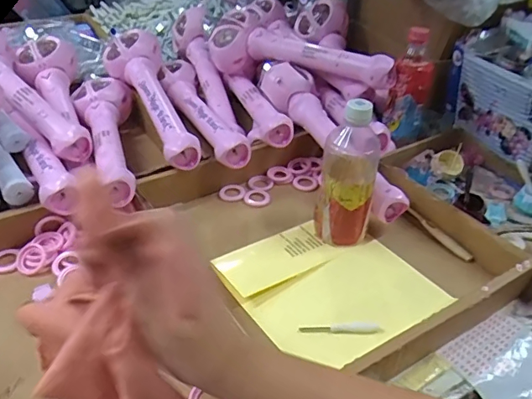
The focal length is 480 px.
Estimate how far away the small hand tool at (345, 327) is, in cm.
51.6
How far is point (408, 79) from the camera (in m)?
0.717
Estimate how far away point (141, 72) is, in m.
0.699
